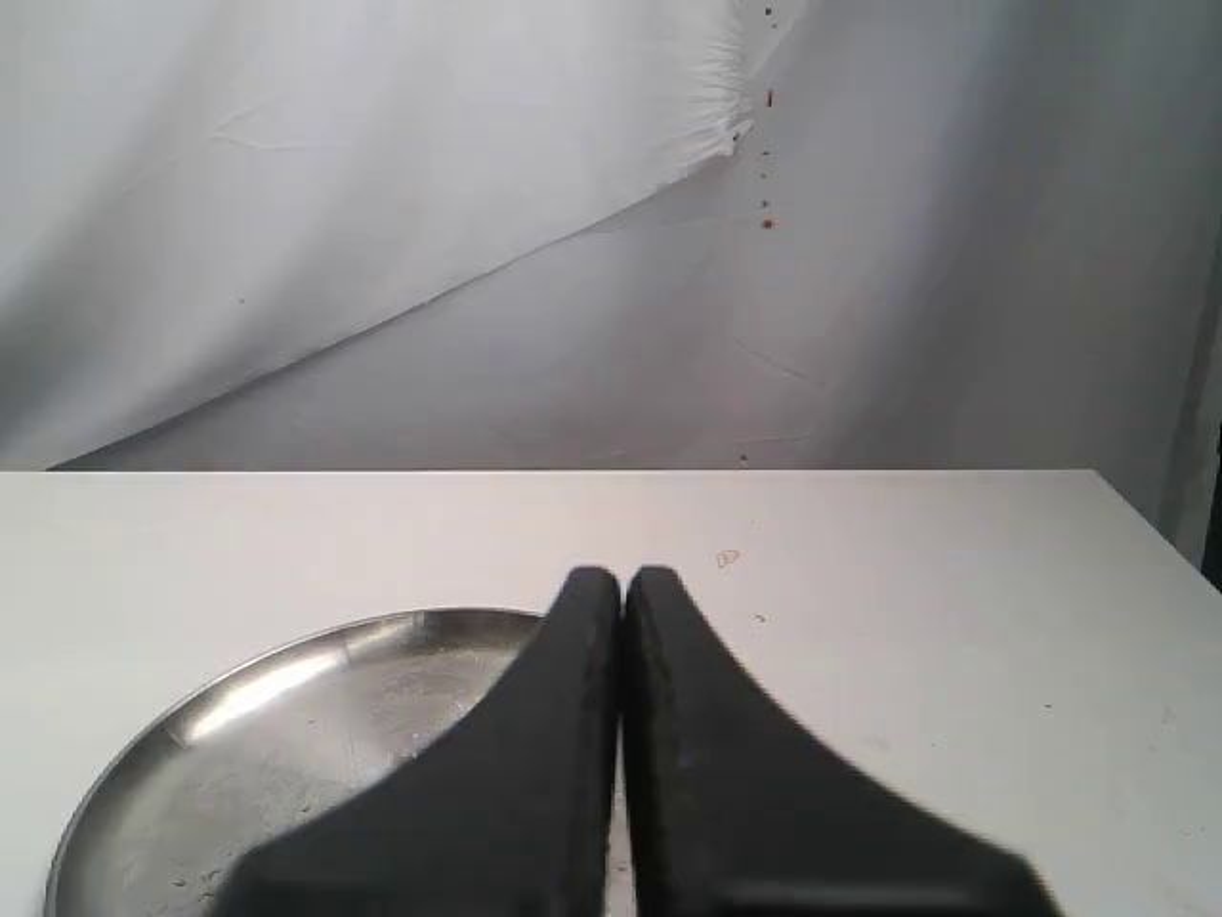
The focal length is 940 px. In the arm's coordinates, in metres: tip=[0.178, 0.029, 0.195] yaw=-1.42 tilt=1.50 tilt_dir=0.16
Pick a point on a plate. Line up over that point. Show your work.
Plate: pixel (251, 696)
Going straight down, the gripper lands: below the image
Offset right in the image ≈ -0.177 m
Offset up in the image ≈ 0.268 m
Image right, in the arm's axes = (cos(yaw), sin(yaw)) = (cos(-1.42), sin(-1.42)) = (0.150, -0.989)
Image up, in the arm's axes = (-sin(yaw), cos(yaw)) = (0.989, 0.150)
Move = offset right × image right + offset up × image up = -0.177 × (0.150, -0.989) + 0.268 × (0.989, 0.150) = (0.239, 0.215) m
Goal = tip + move = (0.178, 0.029) + (0.239, 0.215) = (0.417, 0.244) m
Length of the move = √(0.239² + 0.215²) = 0.321 m
Already lined up (within 0.02 m)? 0.321 ≥ 0.02, so no
